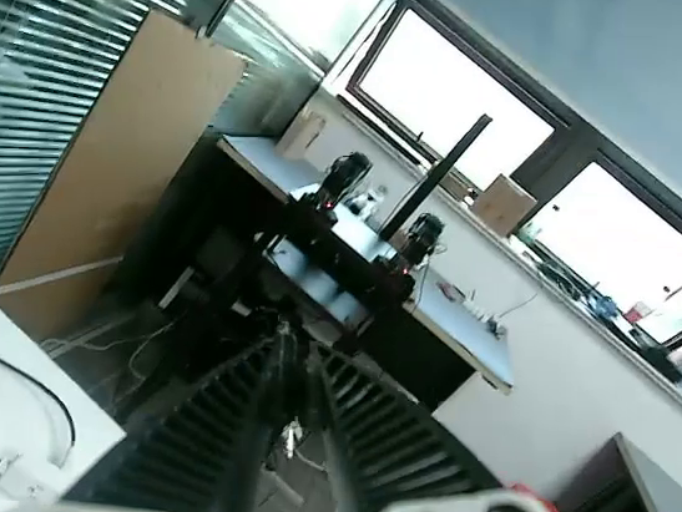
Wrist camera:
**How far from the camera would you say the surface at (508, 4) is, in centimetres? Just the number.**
174.0

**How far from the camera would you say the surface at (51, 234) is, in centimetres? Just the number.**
117.8

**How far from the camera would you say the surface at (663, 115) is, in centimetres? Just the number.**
169.5

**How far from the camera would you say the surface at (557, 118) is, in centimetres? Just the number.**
188.3

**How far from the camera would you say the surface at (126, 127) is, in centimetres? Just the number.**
114.8

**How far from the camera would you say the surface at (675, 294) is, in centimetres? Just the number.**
195.1

